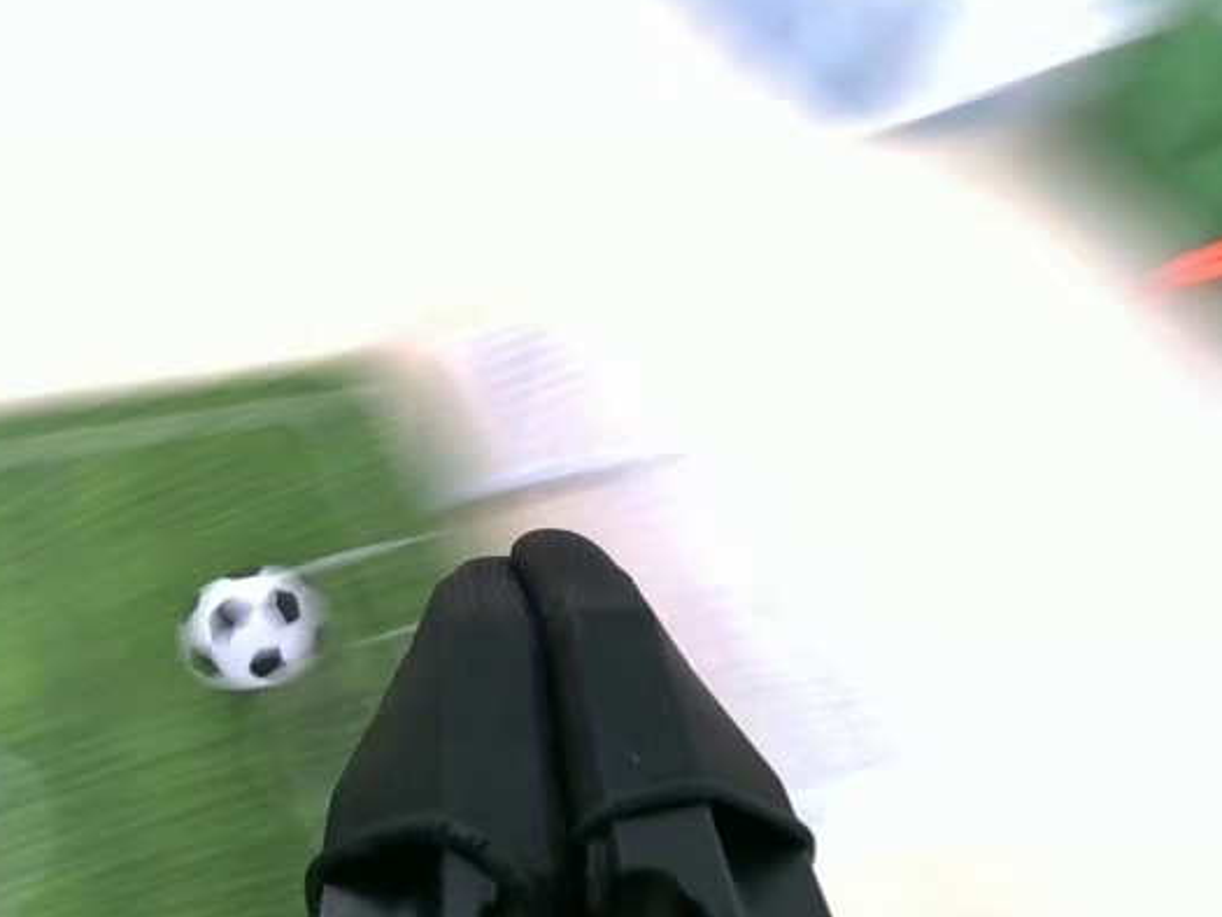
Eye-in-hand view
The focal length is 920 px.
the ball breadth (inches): 1.2
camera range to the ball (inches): 7.2
